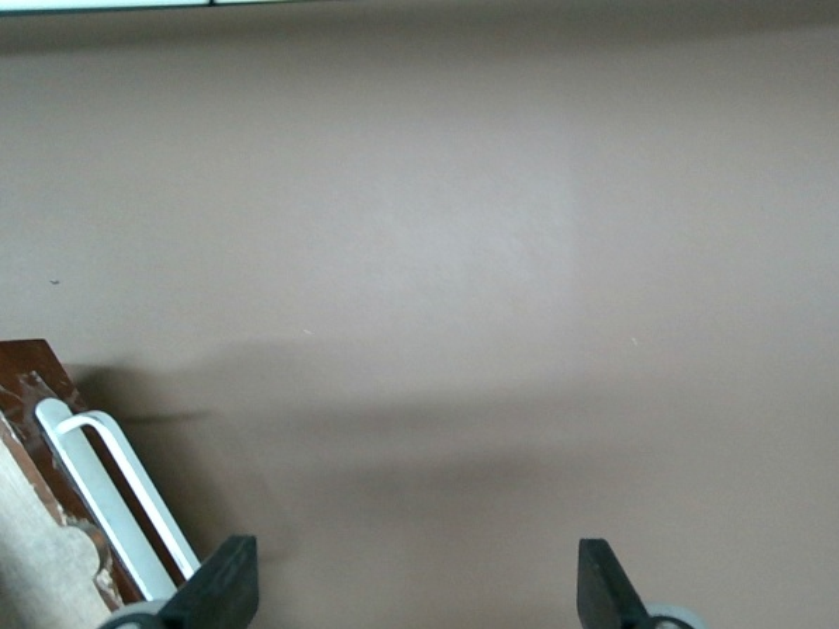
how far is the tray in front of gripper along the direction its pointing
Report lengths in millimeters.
This photo doesn't show any tray.
